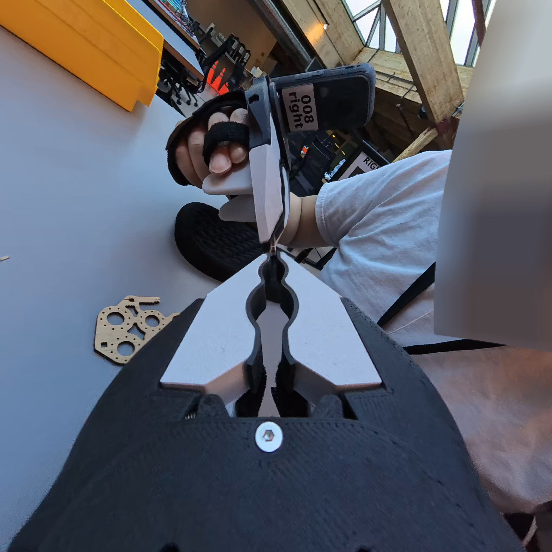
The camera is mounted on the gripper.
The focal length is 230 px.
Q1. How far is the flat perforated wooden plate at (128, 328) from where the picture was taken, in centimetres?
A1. 15.6 centimetres or so.

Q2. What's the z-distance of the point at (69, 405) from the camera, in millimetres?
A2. That's 115 millimetres.

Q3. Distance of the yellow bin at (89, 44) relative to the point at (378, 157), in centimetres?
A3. That's roughly 78.9 centimetres.

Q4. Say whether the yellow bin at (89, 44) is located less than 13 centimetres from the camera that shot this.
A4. No

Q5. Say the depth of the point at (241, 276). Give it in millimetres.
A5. Roughly 110 millimetres from the viewpoint.

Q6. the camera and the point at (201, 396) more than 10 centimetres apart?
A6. No

